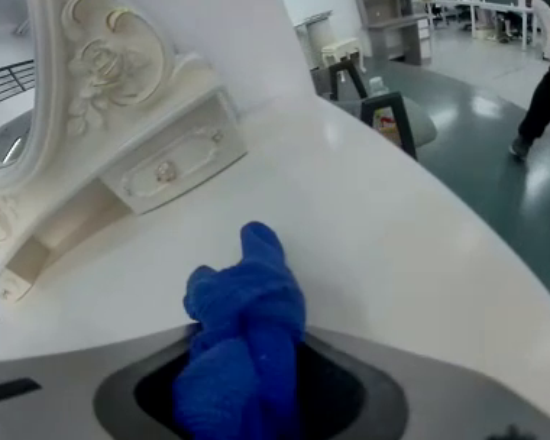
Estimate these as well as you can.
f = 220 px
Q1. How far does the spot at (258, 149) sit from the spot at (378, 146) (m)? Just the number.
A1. 0.132

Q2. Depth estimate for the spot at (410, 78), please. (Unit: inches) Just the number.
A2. 71.3

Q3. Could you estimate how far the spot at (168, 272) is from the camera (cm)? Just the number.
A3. 17.4

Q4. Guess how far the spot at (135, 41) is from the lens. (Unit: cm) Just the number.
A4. 20.3

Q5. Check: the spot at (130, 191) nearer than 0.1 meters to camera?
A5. no

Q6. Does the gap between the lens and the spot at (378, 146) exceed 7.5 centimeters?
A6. yes

